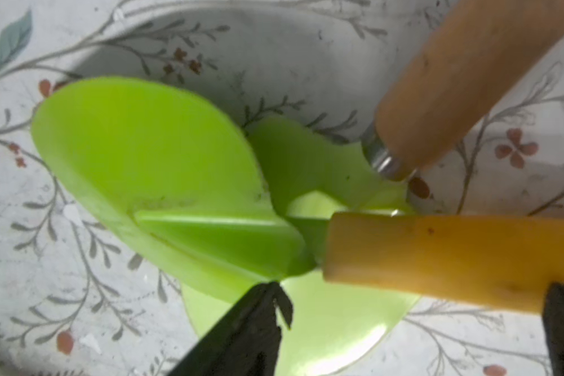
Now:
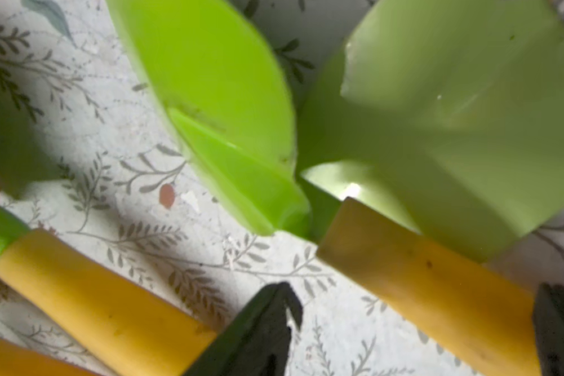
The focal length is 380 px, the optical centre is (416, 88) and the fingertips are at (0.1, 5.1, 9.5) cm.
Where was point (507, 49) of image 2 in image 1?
[347, 185]
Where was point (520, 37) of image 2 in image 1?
[353, 178]
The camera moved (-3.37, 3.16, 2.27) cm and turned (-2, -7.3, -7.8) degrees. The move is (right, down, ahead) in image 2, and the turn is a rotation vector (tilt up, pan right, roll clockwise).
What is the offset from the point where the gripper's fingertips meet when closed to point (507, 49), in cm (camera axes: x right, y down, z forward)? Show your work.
Same point in image 1: (347, 185)
Lens distortion: small
Corrected for the turn = (347, 185) rotated by (2, 7.3, 7.8) degrees = (385, 163)
Disparity in x = 385 - 507 = -122 px
Pixels from centre = 385 - 416 = -31 px
Depth = (focal length × move right - pixels from centre × move ahead) / disparity = (380 × (-3.37) - (-31) × 2.27) / (-122) = (-1280.6 - (-70.37)) / (-122) = -1210.23 / (-122) = 9.9 cm
Right of the camera = (x - centre x) × depth / focal length = (507 - 416) × 9.9 / 380 = 2.4 cm
Down from the camera = (y - centre y) × depth / focal length = (49 - 88) × 9.9 / 380 = -1.0 cm
Offset = (right, down, depth) - fingertips = (2.4, -1.0, 9.9) - (0.1, 5.1, 9.5) = (2.3, -6.1, 0.4) cm
Would the fingertips close on that exact spot? no
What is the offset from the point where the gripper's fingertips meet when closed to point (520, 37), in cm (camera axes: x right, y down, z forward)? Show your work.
Same point in image 1: (353, 178)
Lens distortion: small
Corrected for the turn = (353, 178) rotated by (2, 7.3, 7.8) degrees = (392, 157)
Disparity in x = 392 - 520 = -128 px
Pixels from centre = 392 - 416 = -24 px
Depth = (focal length × move right - pixels from centre × move ahead) / disparity = (380 × (-3.37) - (-24) × 2.27) / (-128) = (-1280.6 - (-54.48)) / (-128) = -1226.12 / (-128) = 9.6 cm
Right of the camera = (x - centre x) × depth / focal length = (520 - 416) × 9.6 / 380 = 2.6 cm
Down from the camera = (y - centre y) × depth / focal length = (37 - 88) × 9.6 / 380 = -1.3 cm
Offset = (right, down, depth) - fingertips = (2.6, -1.3, 9.6) - (0.1, 5.1, 9.5) = (2.5, -6.4, 0.1) cm
Would the fingertips close on that exact spot? no
